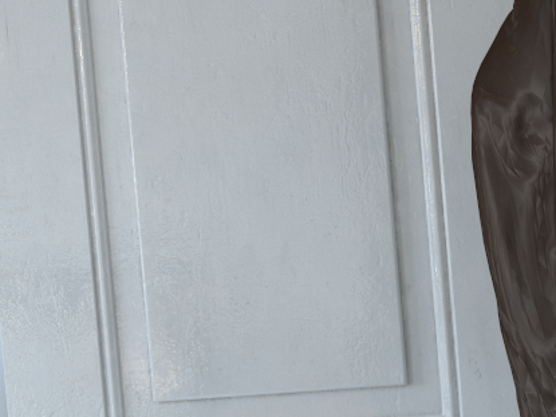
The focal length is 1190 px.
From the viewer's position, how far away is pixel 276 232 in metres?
1.40

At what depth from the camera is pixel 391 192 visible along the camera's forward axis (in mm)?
1389

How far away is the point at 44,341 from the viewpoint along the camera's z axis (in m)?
1.42

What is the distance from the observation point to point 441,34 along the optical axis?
54.3 inches

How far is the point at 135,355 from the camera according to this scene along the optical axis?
55.9 inches

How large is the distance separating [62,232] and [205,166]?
0.63 ft

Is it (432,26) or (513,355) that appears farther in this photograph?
(432,26)

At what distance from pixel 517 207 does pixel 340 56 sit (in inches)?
15.1

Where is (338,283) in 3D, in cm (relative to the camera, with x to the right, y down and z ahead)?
(7, 9, 139)

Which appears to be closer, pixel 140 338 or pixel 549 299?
pixel 549 299

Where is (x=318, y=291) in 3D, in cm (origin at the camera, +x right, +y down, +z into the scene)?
(5, 10, 139)

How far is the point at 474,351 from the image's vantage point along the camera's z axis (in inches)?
53.8

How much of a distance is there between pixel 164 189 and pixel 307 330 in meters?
0.24

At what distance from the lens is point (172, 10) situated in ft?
4.64

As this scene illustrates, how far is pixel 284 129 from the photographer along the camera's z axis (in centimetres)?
140

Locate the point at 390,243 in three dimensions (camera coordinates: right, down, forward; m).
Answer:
(0.13, 0.04, 1.38)

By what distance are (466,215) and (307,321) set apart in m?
0.22

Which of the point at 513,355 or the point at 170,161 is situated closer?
the point at 513,355

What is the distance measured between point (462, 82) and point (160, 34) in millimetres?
358

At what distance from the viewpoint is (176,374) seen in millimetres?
1406

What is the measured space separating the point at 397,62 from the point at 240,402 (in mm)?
440
